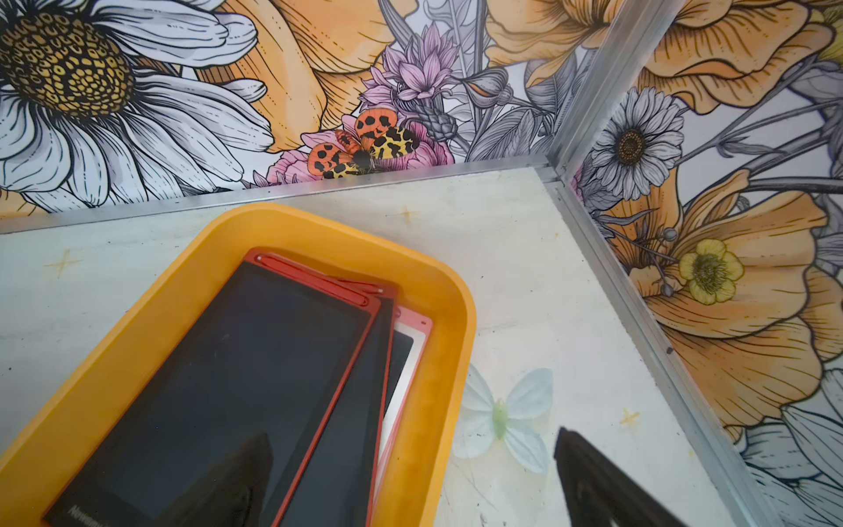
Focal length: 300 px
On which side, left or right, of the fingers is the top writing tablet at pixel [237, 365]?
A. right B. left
B
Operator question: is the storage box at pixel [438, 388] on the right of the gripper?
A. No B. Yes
B
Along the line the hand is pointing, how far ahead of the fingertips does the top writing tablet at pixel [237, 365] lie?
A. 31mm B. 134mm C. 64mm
B
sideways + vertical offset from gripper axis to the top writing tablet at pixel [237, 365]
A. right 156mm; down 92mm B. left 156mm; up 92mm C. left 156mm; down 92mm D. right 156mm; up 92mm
C
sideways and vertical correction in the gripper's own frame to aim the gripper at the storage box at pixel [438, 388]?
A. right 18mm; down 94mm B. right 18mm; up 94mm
A
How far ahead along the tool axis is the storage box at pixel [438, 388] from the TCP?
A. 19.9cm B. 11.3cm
B
